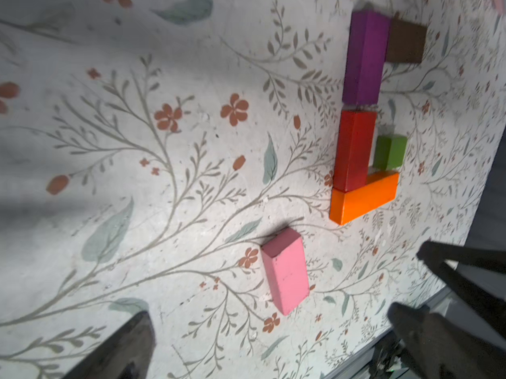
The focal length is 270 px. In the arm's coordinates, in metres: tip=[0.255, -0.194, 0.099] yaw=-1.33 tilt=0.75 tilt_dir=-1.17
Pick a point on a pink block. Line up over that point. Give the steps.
Pink block: at (283, 259)
Where the gripper would land: (191, 229)
Error right in the picture ~ 0.054 m
Error up in the picture ~ -0.037 m
Picture right, in the arm's axes = (cos(yaw), sin(yaw)) = (cos(-1.33), sin(-1.33)) = (0.238, -0.971)
Picture up, in the arm's axes = (-sin(yaw), cos(yaw)) = (0.971, 0.238)
Move = error right * picture right + error up * picture up = 0.054 * (0.238, -0.971) + (-0.037) * (0.971, 0.238) = (-0.023, -0.061) m
Target = tip + move = (0.255, -0.194) + (-0.023, -0.061) = (0.232, -0.255) m
Length of the move = sqrt((-0.023)**2 + (-0.061)**2) = 0.065 m
Lined up already (within 0.02 m)? 0.065 >= 0.02, so no
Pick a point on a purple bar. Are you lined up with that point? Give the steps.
Purple bar: at (369, 26)
Where the gripper would land: (191, 229)
Error right in the picture ~ 0.127 m
Error up in the picture ~ 0.104 m
Picture right, in the arm's axes = (cos(yaw), sin(yaw)) = (cos(-1.33), sin(-1.33)) = (0.238, -0.971)
Picture up, in the arm's axes = (-sin(yaw), cos(yaw)) = (0.971, 0.238)
Move = error right * picture right + error up * picture up = 0.127 * (0.238, -0.971) + 0.104 * (0.971, 0.238) = (0.131, -0.099) m
Target = tip + move = (0.255, -0.194) + (0.131, -0.099) = (0.386, -0.293) m
Length of the move = sqrt(0.131**2 + (-0.099)**2) = 0.164 m
Lined up (within 0.02 m)? 0.164 >= 0.02, so no
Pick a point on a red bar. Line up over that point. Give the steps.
Red bar: at (359, 122)
Where the gripper would land: (191, 229)
Error right in the picture ~ 0.127 m
Error up in the picture ~ 0.043 m
Picture right, in the arm's axes = (cos(yaw), sin(yaw)) = (cos(-1.33), sin(-1.33)) = (0.238, -0.971)
Picture up, in the arm's axes = (-sin(yaw), cos(yaw)) = (0.971, 0.238)
Move = error right * picture right + error up * picture up = 0.127 * (0.238, -0.971) + 0.043 * (0.971, 0.238) = (0.072, -0.113) m
Target = tip + move = (0.255, -0.194) + (0.072, -0.113) = (0.327, -0.307) m
Length of the move = sqrt(0.072**2 + (-0.113)**2) = 0.134 m
Lined up already (within 0.02 m)? 0.134 >= 0.02, so no
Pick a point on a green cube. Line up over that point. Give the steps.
Green cube: at (391, 144)
Where the gripper would land: (191, 229)
Error right in the picture ~ 0.181 m
Error up in the picture ~ 0.017 m
Picture right, in the arm's axes = (cos(yaw), sin(yaw)) = (cos(-1.33), sin(-1.33)) = (0.238, -0.971)
Picture up, in the arm's axes = (-sin(yaw), cos(yaw)) = (0.971, 0.238)
Move = error right * picture right + error up * picture up = 0.181 * (0.238, -0.971) + 0.017 * (0.971, 0.238) = (0.060, -0.172) m
Target = tip + move = (0.255, -0.194) + (0.060, -0.172) = (0.315, -0.366) m
Length of the move = sqrt(0.060**2 + (-0.172)**2) = 0.182 m
Lined up already (within 0.02 m)? 0.182 >= 0.02, so no
